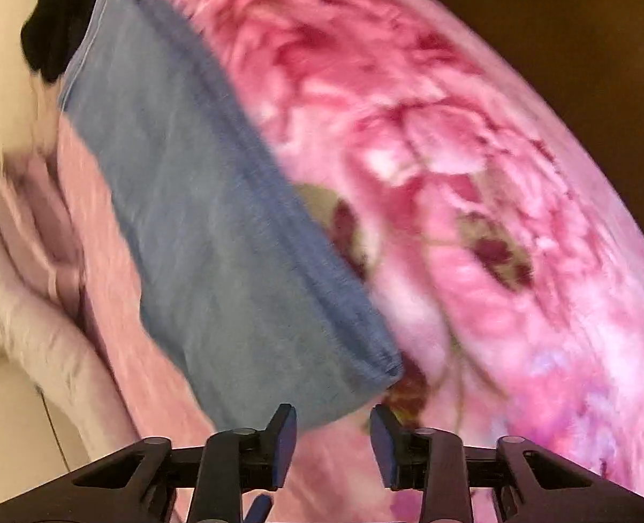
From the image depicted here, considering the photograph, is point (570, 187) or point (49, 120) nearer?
point (570, 187)

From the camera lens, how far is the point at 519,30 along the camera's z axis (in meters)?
0.555

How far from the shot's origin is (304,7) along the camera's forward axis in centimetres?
25.6

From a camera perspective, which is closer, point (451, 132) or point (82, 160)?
point (451, 132)

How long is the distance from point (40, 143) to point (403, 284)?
110.8cm

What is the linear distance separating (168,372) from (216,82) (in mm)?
425

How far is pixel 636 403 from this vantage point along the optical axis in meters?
0.168

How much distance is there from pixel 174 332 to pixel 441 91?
0.289 metres

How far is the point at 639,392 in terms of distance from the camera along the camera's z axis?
0.173 meters

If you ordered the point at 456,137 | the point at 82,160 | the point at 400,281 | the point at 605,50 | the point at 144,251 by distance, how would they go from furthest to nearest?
the point at 82,160 > the point at 605,50 > the point at 144,251 > the point at 456,137 > the point at 400,281

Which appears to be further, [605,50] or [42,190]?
[42,190]

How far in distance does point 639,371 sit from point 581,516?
0.200 metres

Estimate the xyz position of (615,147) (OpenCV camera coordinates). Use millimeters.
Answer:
(459, -198, 492)

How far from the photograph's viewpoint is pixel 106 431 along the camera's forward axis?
0.709m

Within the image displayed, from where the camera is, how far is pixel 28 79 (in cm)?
70.3

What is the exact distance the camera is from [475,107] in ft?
0.814

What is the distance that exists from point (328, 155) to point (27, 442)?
2.088 metres

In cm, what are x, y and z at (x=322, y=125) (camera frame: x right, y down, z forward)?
(0.0, -7.5, 21.2)

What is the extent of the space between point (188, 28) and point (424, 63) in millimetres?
186

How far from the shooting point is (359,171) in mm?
204

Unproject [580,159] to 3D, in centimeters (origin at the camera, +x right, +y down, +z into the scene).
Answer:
(20.8, -9.1, 27.2)

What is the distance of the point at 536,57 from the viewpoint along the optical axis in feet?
1.794

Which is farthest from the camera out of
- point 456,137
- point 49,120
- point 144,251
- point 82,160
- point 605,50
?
point 49,120
